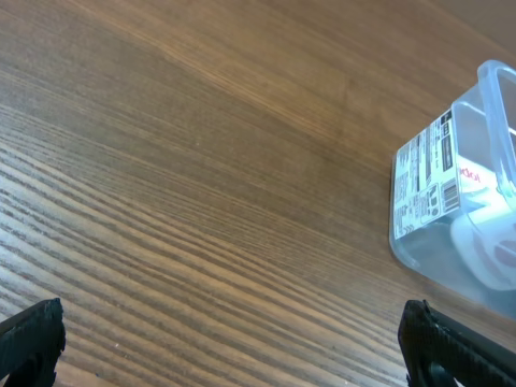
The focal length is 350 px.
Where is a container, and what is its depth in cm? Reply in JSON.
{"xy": [454, 175], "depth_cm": 21.5}
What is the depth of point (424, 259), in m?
0.243
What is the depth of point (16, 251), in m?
0.169
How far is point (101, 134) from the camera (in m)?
0.214
